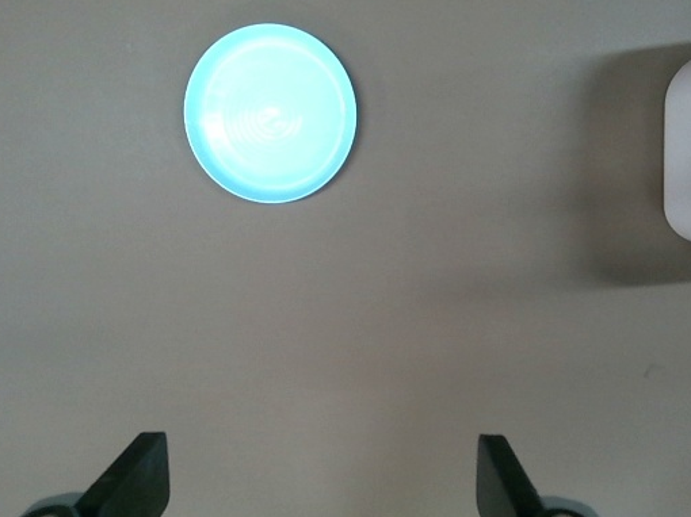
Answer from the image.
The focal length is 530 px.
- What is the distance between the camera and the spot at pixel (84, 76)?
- 58.1 centimetres
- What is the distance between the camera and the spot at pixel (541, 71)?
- 55.5 centimetres
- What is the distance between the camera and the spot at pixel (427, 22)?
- 55.2 centimetres
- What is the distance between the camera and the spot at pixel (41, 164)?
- 60.2 centimetres
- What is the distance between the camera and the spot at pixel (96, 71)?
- 58.0 centimetres
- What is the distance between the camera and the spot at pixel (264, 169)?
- 58.6 centimetres
